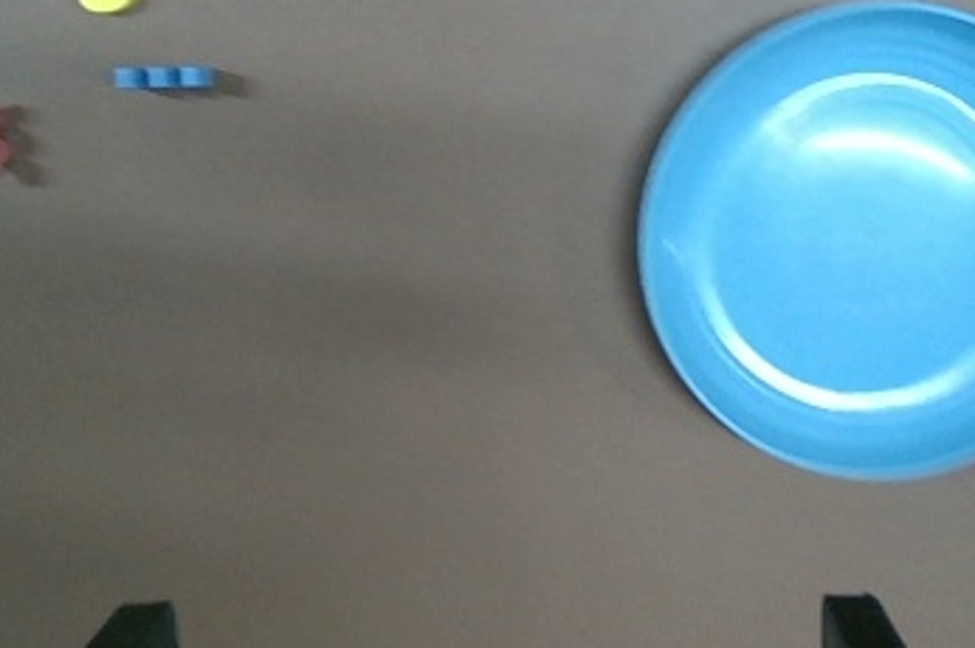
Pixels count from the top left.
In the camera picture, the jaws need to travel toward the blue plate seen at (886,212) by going up.
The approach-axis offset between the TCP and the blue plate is 0.303 m.
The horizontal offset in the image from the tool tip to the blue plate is 0.146 m right.
